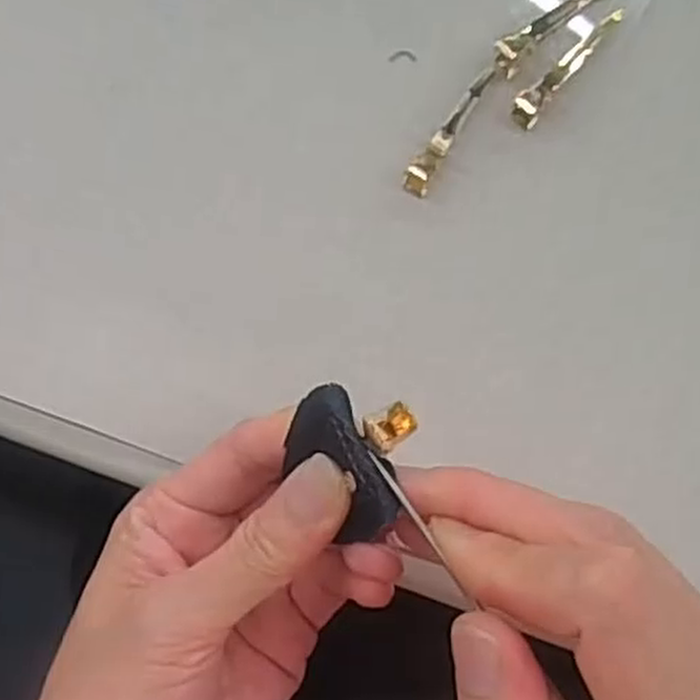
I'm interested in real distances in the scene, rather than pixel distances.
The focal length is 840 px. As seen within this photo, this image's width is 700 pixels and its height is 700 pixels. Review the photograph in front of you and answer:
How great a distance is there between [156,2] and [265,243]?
85mm

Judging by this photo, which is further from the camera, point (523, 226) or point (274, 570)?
point (523, 226)

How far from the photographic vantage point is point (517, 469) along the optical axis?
260mm

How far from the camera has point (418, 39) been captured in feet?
0.92

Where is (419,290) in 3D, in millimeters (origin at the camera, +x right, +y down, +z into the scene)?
(22, -18, 267)

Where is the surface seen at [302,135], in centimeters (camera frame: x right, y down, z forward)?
(-1.5, -6.8, 28.2)

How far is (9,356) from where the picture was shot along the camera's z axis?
26.8 centimetres

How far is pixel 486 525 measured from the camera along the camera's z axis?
187 mm

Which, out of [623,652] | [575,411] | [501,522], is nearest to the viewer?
[623,652]

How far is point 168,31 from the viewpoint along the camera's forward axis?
287 mm

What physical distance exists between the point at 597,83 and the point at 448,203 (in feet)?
0.19

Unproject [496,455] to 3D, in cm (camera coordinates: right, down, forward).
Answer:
(4.6, 3.3, 26.1)

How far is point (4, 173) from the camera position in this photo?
0.917 ft

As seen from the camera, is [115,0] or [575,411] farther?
[115,0]

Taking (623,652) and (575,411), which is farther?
(575,411)

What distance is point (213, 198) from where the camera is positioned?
0.28 m

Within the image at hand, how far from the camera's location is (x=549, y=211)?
0.889 ft

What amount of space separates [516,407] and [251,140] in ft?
0.40

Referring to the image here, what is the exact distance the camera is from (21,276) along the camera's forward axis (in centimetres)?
27.4

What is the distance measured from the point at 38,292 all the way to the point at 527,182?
15.8cm

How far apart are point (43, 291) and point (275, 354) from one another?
0.08 m

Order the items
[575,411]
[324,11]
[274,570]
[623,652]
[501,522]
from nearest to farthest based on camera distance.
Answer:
[623,652]
[501,522]
[274,570]
[575,411]
[324,11]
